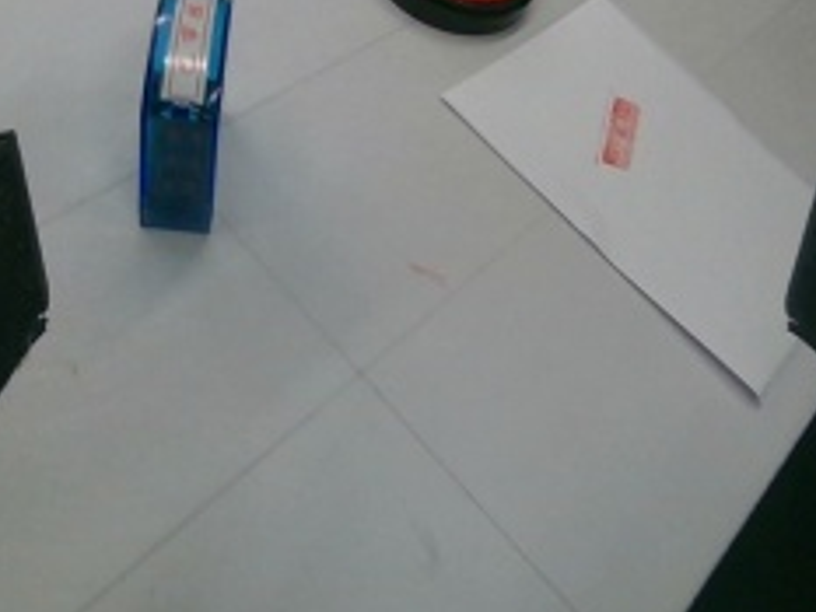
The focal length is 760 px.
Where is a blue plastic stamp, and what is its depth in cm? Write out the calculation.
Position in the image: (190, 26)
Opposite edges: (146, 103), (219, 110)
Span in pixels = √((219 − 146)² + (110 − 103)²) = 73 px
Actual span ≈ 1.8 cm
Distance = focal length × actual span / span in pixels = 760 × 1.8 / 73 = 18.7 cm
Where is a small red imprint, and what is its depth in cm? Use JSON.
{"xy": [625, 113], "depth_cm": 30.0}
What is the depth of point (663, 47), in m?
0.328
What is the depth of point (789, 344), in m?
0.262
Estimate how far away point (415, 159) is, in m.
0.263
